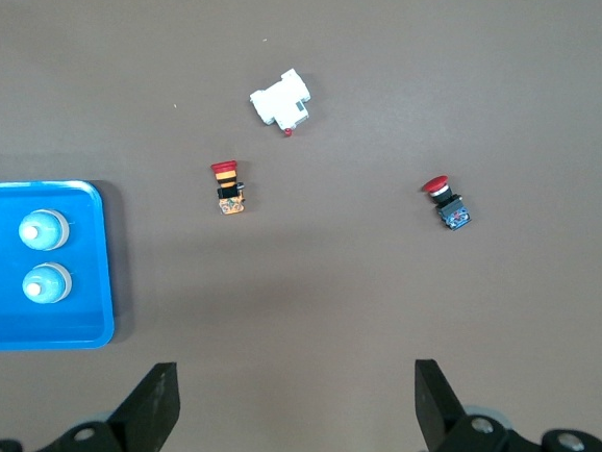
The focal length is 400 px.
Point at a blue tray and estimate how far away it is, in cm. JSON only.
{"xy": [81, 321], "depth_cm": 65.4}
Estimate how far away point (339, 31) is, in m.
0.592
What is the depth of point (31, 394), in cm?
67.3
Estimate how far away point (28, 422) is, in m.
0.679
